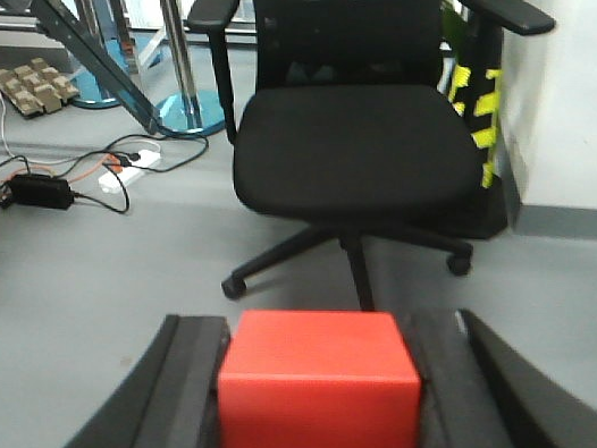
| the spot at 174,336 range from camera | 10 cm |
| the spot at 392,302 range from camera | 140 cm |
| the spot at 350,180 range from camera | 104 cm |
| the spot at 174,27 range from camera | 182 cm |
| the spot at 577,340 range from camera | 127 cm |
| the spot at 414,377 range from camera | 9 cm |
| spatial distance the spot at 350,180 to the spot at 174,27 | 109 cm |
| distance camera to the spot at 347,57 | 132 cm |
